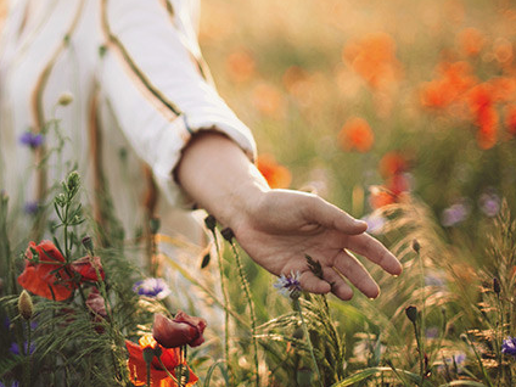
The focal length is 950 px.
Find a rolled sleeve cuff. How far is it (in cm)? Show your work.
Pixel: (180, 141)
Edges: (156, 178), (236, 118)
Apparent span = √((236 − 156)² + (178 − 118)²) = 100 px
True span ≈ 11.4 cm
Depth = focal length × true span / apparent span = 950 × 11.4 / 100 = 108.3 cm
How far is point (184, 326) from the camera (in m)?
0.851
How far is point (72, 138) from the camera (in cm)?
139.5
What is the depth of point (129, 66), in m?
1.205
